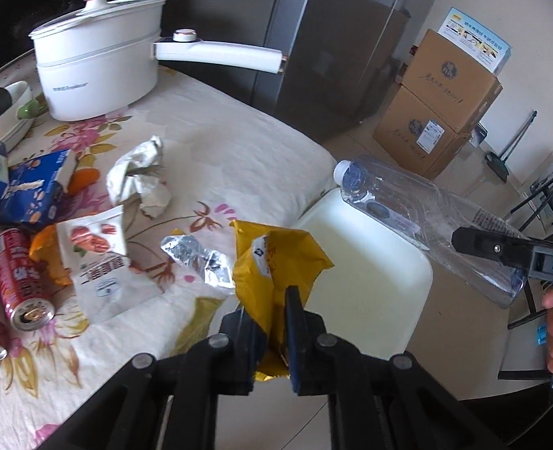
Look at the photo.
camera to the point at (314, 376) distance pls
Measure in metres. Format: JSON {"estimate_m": 0.066}
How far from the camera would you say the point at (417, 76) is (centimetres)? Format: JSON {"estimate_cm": 73.8}
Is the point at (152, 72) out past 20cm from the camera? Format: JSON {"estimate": true}
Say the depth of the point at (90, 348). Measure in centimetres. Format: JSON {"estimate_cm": 14.2}
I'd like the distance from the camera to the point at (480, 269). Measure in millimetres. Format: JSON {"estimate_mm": 138}
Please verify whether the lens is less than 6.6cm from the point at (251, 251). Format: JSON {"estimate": false}
